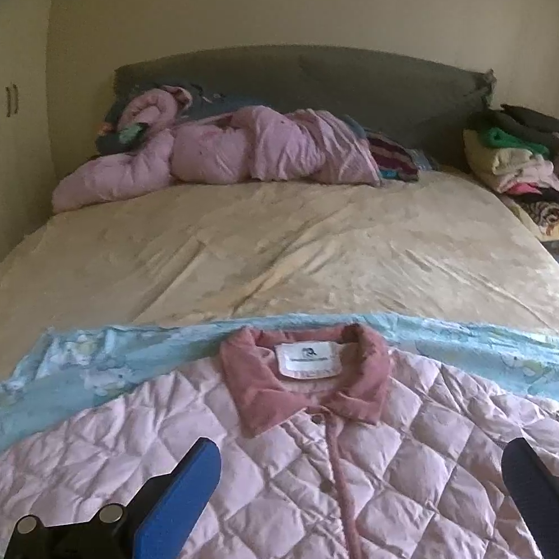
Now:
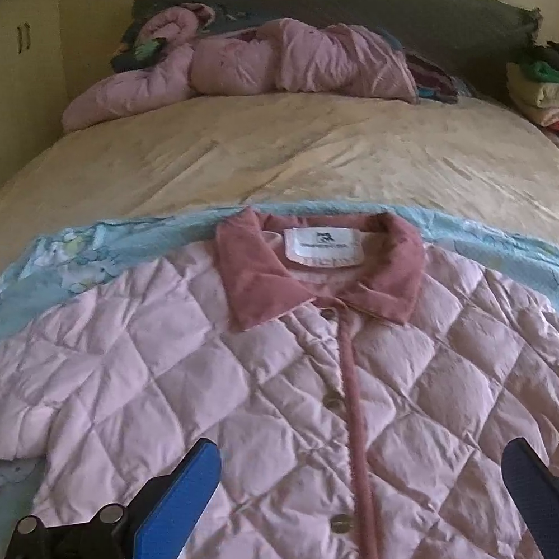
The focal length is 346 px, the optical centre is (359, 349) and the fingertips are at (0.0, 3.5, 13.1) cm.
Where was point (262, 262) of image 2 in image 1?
[262, 380]
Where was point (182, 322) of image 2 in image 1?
[204, 430]
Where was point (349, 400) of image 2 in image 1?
[339, 485]
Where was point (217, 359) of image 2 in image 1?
[236, 459]
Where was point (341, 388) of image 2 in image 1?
[332, 477]
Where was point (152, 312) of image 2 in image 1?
[178, 421]
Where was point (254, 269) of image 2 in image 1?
[257, 386]
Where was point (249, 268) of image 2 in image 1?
[253, 385]
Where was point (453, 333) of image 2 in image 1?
[415, 425]
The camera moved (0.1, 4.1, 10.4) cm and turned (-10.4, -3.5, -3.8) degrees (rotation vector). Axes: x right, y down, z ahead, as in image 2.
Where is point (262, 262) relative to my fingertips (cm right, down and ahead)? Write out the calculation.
Match in image 1: (262, 380)
Lens distortion: too large to triangulate
Estimated depth: about 33.3 cm
Right of the camera: about -9.8 cm
Down from the camera: about -8.7 cm
From the fingertips = (right, down, depth) - fingertips = (-9.8, -8.7, 33.3) - (0.0, 3.5, 13.1) = (-9.8, -12.2, 20.2) cm
Between the fingers? no
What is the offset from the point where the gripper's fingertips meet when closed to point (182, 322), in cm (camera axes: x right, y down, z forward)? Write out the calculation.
Match in image 1: (204, 430)
Lens distortion: large, but it mostly cancels out here
With the camera's turn undone = (204, 430) rotated by (10.4, 3.5, 3.8) degrees = (229, 355)
Shift in x = 229 - 182 = 47 px
Pixels from centre = 229 - 359 = -130 px
Depth = (focal length * move right - pixels from centre * move ahead) / shift = (346 * 0.1 - (-130) * 10.4) / 47 = (34.6 - (-1352)) / 47 = 1386.6 / 47 = 29.5 cm
Right of the camera: about -16.7 cm
Down from the camera: about -2.5 cm
From the fingertips = (right, down, depth) - fingertips = (-16.7, -2.5, 29.5) - (0.0, 3.5, 13.1) = (-16.7, -6.0, 16.4) cm
Between the fingers? no
